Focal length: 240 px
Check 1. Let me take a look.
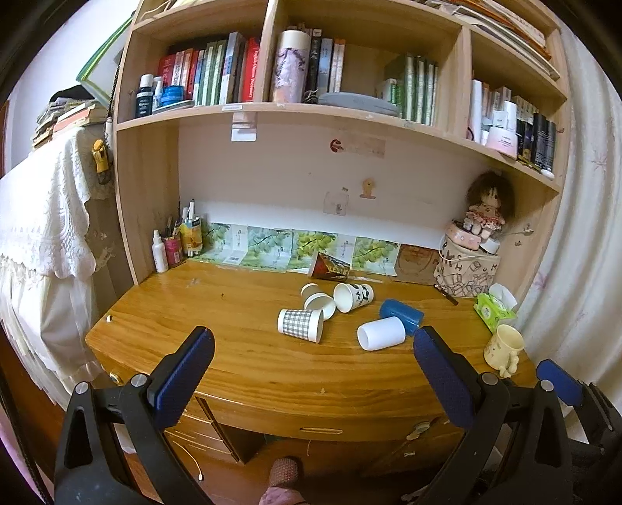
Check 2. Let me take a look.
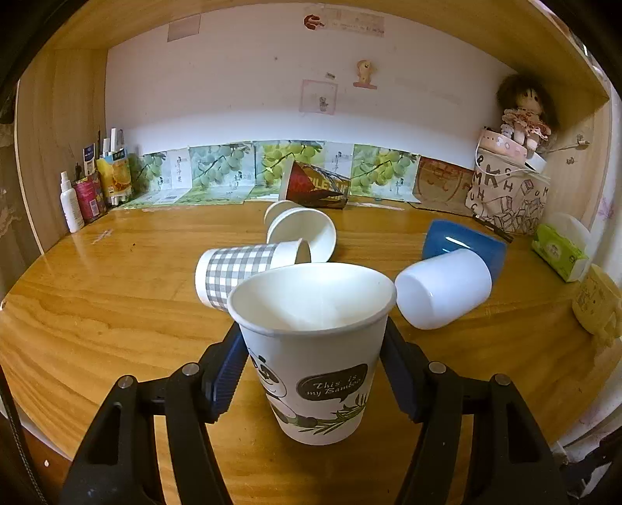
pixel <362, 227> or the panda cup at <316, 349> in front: panda cup at <316, 349>
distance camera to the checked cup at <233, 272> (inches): 6.5
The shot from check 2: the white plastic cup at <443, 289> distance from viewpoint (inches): 6.8
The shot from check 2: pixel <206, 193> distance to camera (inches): 18.0
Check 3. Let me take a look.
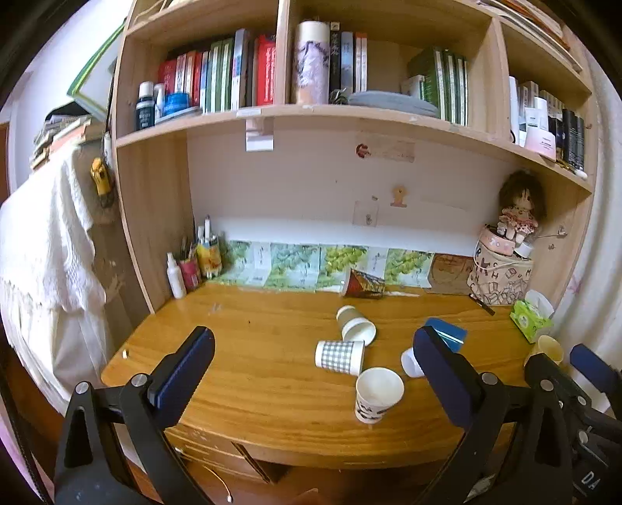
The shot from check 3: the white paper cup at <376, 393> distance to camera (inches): 12.0
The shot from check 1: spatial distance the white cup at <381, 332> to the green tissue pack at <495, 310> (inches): 15.0
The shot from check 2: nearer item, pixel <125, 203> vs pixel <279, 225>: pixel <279, 225>
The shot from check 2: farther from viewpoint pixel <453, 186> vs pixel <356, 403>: pixel <453, 186>
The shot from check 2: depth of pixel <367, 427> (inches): 4.9
